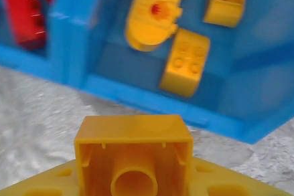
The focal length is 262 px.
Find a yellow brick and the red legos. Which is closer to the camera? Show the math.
Yellow brick: pixel (134, 142), depth ~ 7.2 cm
Red legos: pixel (22, 5), depth ~ 22.4 cm
Depths: 7.2 < 22.4
Closer to the camera: yellow brick
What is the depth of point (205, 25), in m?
0.266
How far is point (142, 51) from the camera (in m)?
0.253
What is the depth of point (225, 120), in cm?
20.1
